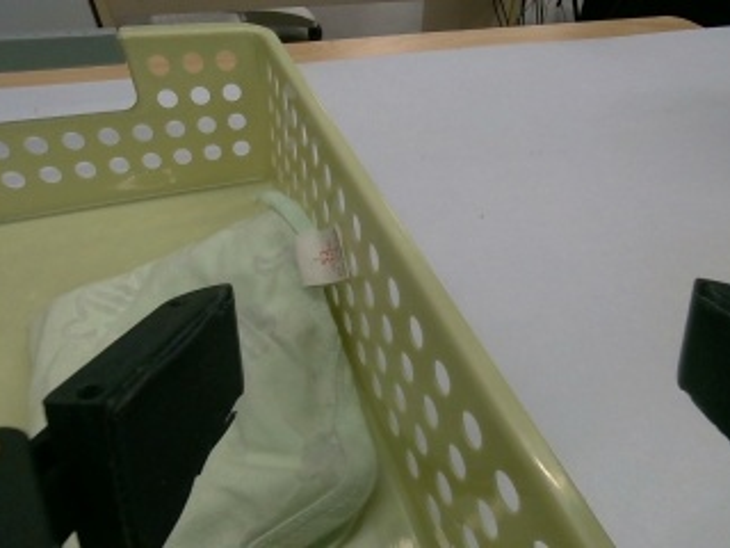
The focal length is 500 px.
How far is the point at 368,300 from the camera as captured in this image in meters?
0.164

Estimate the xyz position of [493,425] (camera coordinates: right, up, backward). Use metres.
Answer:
(0.027, -0.032, -0.102)

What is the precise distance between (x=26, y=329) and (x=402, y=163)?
0.209m

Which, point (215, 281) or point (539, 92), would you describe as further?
point (539, 92)

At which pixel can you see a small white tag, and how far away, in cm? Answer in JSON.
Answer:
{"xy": [320, 254], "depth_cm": 18.8}

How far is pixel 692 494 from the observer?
0.549 feet

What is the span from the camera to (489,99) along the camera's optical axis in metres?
0.376

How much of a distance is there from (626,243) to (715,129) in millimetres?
187

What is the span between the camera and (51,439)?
0.208 feet

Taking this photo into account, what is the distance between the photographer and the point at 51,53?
22.1 cm

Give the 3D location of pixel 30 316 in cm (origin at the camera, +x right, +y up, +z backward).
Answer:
(-13.7, -1.8, -21.6)

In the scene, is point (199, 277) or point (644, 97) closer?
point (199, 277)

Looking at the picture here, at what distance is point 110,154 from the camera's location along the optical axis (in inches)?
9.99

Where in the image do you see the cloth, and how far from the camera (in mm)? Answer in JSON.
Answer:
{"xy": [277, 377], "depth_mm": 168}

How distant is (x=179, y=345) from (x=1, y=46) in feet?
0.691

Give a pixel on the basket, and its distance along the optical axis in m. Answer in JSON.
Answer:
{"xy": [404, 309], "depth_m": 0.136}

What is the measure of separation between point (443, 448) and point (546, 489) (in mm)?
42

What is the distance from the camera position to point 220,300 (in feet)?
0.288

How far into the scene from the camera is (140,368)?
2.69 inches

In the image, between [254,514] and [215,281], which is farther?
[215,281]
